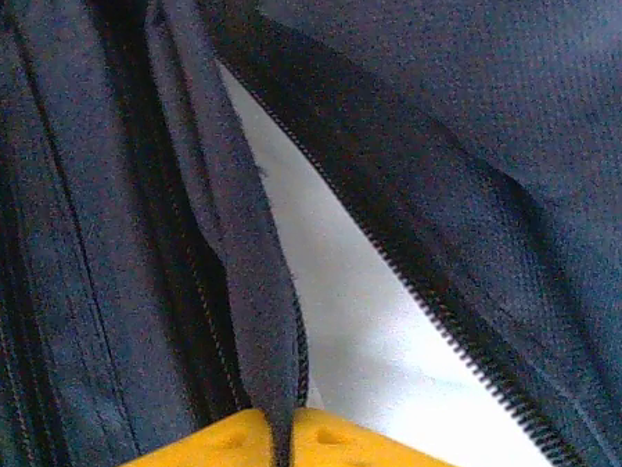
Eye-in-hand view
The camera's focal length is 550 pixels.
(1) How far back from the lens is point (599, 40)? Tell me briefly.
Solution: From the lens, point (599, 40) is about 10.1 centimetres away.
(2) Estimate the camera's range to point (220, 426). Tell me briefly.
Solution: Point (220, 426) lies at roughly 8.2 centimetres from the camera.
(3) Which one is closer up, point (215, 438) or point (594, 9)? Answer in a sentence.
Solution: Between point (215, 438) and point (594, 9), the one closer to the camera is point (215, 438).
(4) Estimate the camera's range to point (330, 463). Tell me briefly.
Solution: The camera's distance to point (330, 463) comes out to 7.2 centimetres.
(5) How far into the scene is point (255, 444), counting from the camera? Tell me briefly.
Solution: Point (255, 444) has a depth from the camera of 7.7 centimetres.
